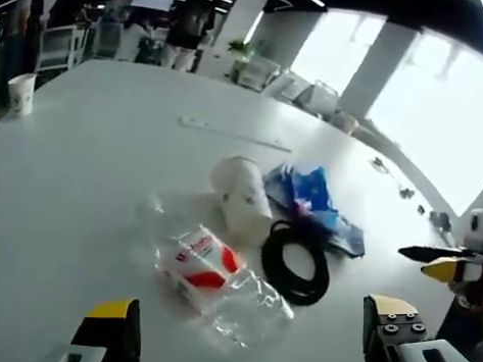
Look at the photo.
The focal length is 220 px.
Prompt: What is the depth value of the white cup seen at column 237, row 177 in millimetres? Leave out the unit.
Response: 252

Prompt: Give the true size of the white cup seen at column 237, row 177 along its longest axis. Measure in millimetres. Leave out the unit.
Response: 116

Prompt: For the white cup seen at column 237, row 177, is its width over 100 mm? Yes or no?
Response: No.

